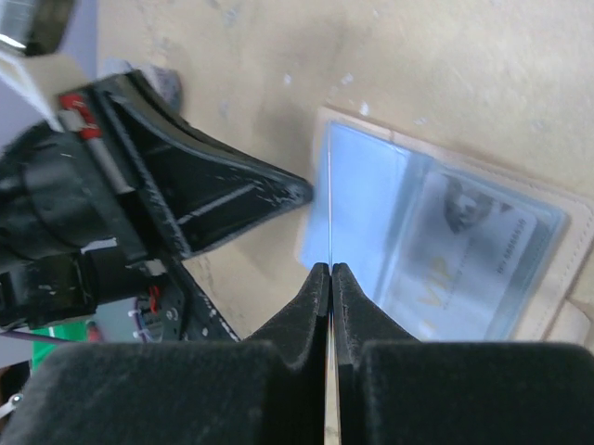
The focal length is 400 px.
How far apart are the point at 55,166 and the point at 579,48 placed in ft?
0.77

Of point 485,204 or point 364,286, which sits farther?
point 364,286

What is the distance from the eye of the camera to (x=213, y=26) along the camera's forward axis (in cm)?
33.0

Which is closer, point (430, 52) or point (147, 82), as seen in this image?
point (430, 52)

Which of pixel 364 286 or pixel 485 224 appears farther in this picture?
pixel 364 286

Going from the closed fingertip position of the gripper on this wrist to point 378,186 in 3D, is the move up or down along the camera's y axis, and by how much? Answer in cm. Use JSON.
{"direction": "up", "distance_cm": 3.7}

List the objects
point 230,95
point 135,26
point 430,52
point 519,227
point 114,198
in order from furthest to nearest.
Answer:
point 135,26
point 230,95
point 114,198
point 430,52
point 519,227

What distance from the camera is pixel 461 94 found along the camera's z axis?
0.17 metres

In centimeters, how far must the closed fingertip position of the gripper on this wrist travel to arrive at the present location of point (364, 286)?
8.6

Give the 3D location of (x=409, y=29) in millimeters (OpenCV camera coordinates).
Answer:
(55, -94, 191)

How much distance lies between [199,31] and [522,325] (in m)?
0.33

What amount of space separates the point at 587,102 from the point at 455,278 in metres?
0.09

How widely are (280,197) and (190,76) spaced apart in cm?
19.1

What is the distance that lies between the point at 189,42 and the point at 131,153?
0.20 meters

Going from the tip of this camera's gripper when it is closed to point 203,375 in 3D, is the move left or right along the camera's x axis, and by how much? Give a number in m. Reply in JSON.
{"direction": "left", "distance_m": 0.020}

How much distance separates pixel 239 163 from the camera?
0.748 ft

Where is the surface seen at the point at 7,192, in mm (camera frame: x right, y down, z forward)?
(-142, -15, 212)

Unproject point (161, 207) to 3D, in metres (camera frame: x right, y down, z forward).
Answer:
(-0.070, -0.008, 0.218)

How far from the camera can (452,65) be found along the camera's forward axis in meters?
0.18

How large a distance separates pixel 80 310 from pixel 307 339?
0.40m

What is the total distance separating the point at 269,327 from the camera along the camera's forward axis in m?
0.09

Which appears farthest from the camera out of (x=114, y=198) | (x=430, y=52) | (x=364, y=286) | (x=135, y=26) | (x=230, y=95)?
(x=135, y=26)

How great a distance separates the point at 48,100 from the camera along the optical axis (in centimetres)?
18.6

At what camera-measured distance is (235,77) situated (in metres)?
0.31

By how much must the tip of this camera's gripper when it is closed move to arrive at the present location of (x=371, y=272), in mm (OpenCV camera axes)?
(29, 10, 73)

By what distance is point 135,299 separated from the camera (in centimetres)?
55.2

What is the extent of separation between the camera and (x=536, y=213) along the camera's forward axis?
0.501ft
